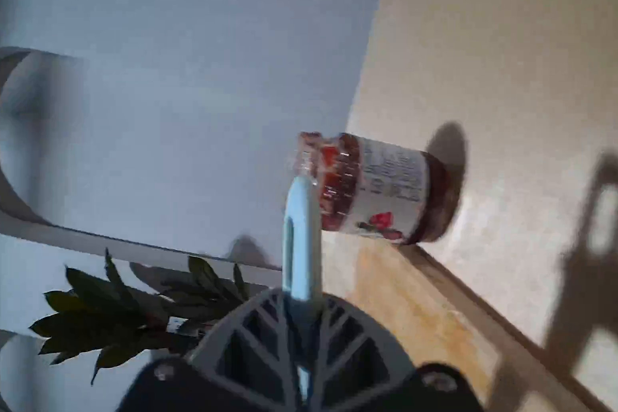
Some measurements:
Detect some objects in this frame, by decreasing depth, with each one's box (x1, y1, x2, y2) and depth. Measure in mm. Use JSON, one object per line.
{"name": "green potted plant", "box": [30, 250, 261, 383], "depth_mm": 1455}
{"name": "glass jar", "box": [297, 132, 458, 244], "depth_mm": 202}

